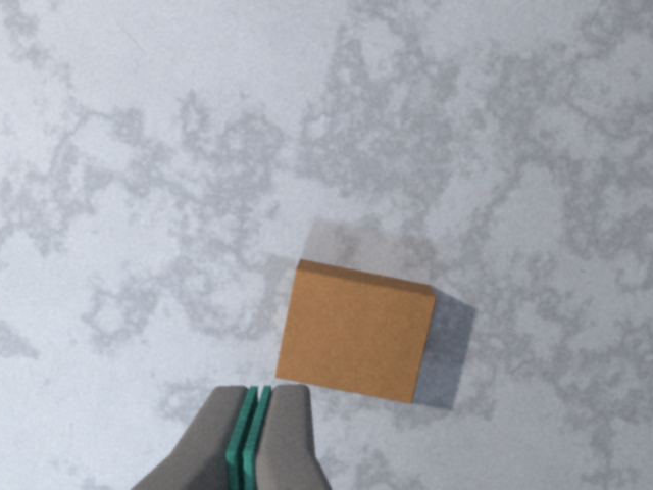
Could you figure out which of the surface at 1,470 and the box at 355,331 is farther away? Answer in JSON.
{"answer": "surface at 1,470"}
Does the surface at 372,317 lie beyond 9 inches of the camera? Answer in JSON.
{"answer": true}
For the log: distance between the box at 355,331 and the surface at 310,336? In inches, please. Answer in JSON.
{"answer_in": 0.8}
